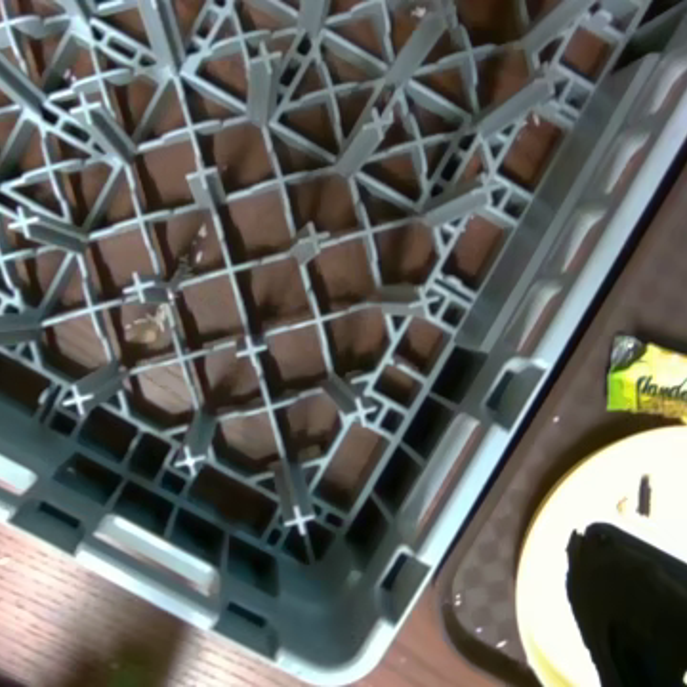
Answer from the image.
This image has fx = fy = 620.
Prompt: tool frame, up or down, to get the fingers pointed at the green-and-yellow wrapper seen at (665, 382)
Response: down

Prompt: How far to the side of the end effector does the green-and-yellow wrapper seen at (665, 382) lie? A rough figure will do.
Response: right: 23 centimeters

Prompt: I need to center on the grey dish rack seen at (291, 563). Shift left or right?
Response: right

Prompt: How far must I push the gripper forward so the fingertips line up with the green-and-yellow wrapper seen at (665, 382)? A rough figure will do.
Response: 23 centimeters

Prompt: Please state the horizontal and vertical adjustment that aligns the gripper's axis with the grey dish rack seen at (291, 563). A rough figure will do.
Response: right: 2 centimeters, then down: 18 centimeters

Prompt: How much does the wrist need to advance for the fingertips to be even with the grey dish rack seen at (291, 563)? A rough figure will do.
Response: 18 centimeters

